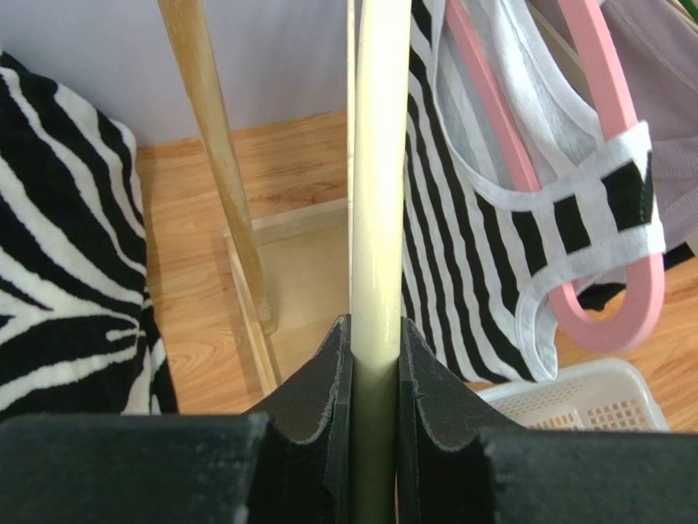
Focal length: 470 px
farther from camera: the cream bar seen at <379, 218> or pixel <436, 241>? pixel <436, 241>
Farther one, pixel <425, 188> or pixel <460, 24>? pixel <425, 188>
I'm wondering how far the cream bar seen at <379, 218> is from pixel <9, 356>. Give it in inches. approximately 16.0 inches
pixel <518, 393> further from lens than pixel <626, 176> yes
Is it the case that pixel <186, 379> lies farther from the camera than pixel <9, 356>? yes
